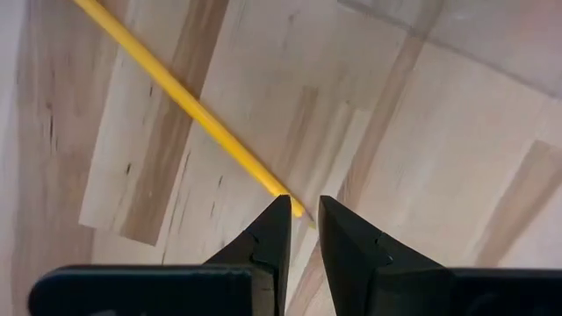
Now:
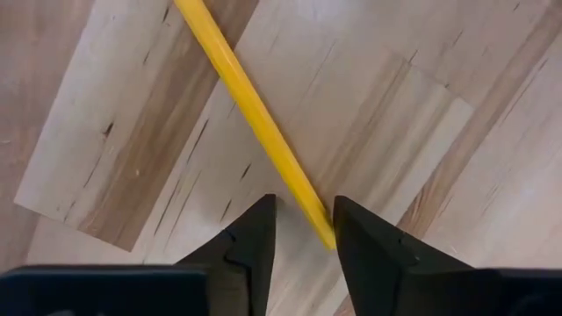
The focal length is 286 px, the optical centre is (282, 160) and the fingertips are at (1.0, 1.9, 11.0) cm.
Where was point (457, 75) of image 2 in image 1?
[352, 94]
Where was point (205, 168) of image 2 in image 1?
[194, 184]
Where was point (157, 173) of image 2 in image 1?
[163, 192]
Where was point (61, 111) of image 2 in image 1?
[99, 161]
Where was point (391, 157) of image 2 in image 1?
[319, 155]
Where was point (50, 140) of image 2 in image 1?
[94, 181]
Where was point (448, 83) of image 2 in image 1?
[348, 100]
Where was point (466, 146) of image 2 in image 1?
[372, 140]
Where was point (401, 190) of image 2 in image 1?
[332, 176]
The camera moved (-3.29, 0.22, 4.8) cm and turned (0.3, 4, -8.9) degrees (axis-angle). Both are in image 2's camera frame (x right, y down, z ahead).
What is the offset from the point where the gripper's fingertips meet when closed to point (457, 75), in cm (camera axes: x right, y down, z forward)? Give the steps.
Same point in image 1: (352, 94)
Lens distortion: small
Without the rotation = (352, 94) rotated by (-0.3, -4, 8.9) degrees = (340, 106)
Disparity in x = 340 − 457 = -117 px
Pixels from centre = 340 − 282 = 58 px
Depth = (focal length × move right − pixels from centre × move ahead) / disparity = (286 × (-3.29) − 58 × 4.8) / (-117) = (-940.94 − 278.4) / (-117) = -1219.34 / (-117) = 10.4 cm
Right of the camera = (x − centre x) × depth / focal length = (457 − 282) × 10.4 / 286 = 6.4 cm
Down from the camera = (y − centre y) × depth / focal length = (75 − 160) × 10.4 / 286 = -3.1 cm
From the fingertips = (right, down, depth) − fingertips = (6.4, -3.1, 10.4) − (1.0, 1.9, 11.0) = (5.4, -5.0, -0.6) cm
Between the fingers? no
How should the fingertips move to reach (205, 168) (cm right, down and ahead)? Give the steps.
Same point in image 1: (194, 184)
Lens distortion: small
Without the rotation = (194, 184) rotated by (-0.3, -4, 8.9) degrees = (169, 170)
Disparity in x = 169 − 205 = -36 px
Pixels from centre = 169 − 282 = -113 px
Depth = (focal length × move right − pixels from centre × move ahead) / disparity = (286 × (-3.29) − (-113) × 4.8) / (-36) = (-940.94 − (-542.4)) / (-36) = -398.54 / (-36) = 11.1 cm
Right of the camera = (x − centre x) × depth / focal length = (205 − 282) × 11.1 / 286 = -3.0 cm
Down from the camera = (y − centre y) × depth / focal length = (168 − 160) × 11.1 / 286 = 0.3 cm
From the fingertips = (right, down, depth) − fingertips = (-3.0, 0.3, 11.1) − (1.0, 1.9, 11.0) = (-4.0, -1.6, 0.1) cm
Between the fingers? maybe
